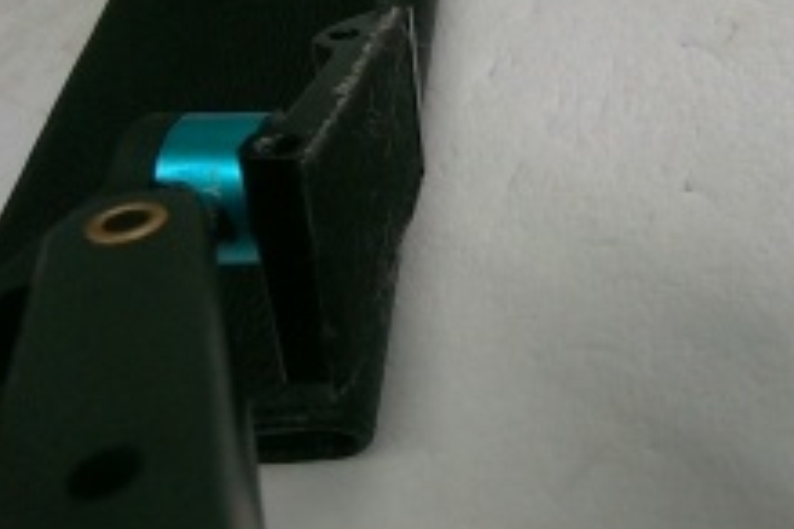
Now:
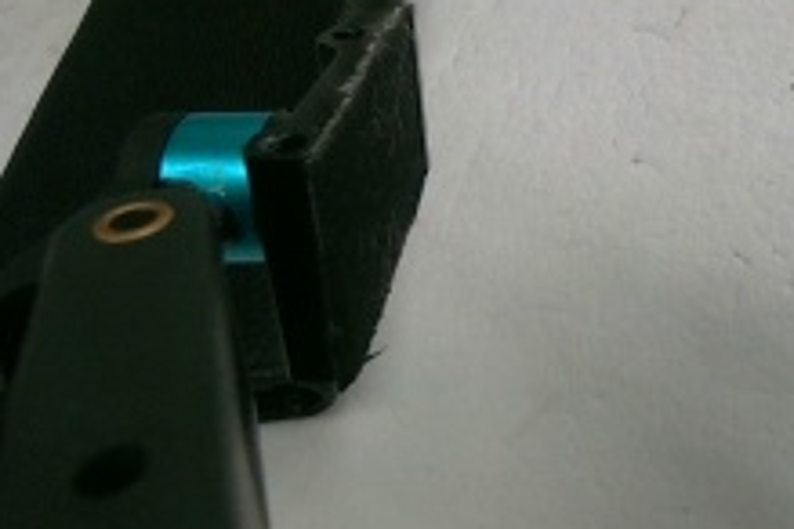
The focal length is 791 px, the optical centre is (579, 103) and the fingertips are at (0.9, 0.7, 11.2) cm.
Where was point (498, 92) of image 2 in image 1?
[538, 108]
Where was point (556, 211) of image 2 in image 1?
[602, 241]
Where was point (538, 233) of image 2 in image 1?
[583, 264]
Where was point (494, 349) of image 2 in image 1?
[539, 390]
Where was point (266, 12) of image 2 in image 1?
[291, 16]
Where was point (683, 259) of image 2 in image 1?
[740, 298]
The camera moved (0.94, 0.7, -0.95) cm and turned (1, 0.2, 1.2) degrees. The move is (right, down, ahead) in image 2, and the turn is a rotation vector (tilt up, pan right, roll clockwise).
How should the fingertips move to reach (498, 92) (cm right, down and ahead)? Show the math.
In image 1: (538, 108)
Lens distortion: small
Without the rotation = (538, 108) rotated by (-1, -0.2, -1.2) degrees = (535, 123)
Disparity in x = 535 - 498 = 37 px
Pixels from centre = 535 - 579 = -44 px
Depth = (focal length * move right - pixels from centre * move ahead) / disparity = (791 * 0.94 - (-44) * (-0.95)) / 37 = (743.54 - 41.8) / 37 = 701.74 / 37 = 19.0 cm
Right of the camera = (x - centre x) * depth / focal length = (498 - 579) * 19.0 / 791 = -1.9 cm
Down from the camera = (y - centre y) * depth / focal length = (92 - 103) * 19.0 / 791 = -0.3 cm
Offset = (right, down, depth) - fingertips = (-1.9, -0.3, 19.0) - (0.9, 0.7, 11.2) = (-2.8, -1.0, 7.8) cm
Between the fingers? no
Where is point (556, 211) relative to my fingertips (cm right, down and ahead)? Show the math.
In image 1: (602, 241)
Lens distortion: small
Without the rotation = (602, 241) rotated by (-1, -0.2, -1.2) degrees = (602, 255)
Disparity in x = 602 - 556 = 46 px
Pixels from centre = 602 - 579 = 23 px
Depth = (focal length * move right - pixels from centre * move ahead) / disparity = (791 * 0.94 - 23 * (-0.95)) / 46 = (743.54 - (-21.85)) / 46 = 765.39 / 46 = 16.6 cm
Right of the camera = (x - centre x) * depth / focal length = (556 - 579) * 16.6 / 791 = -0.5 cm
Down from the camera = (y - centre y) * depth / focal length = (211 - 103) * 16.6 / 791 = 2.3 cm
Offset = (right, down, depth) - fingertips = (-0.5, 2.3, 16.6) - (0.9, 0.7, 11.2) = (-1.4, 1.6, 5.4) cm
Between the fingers? no
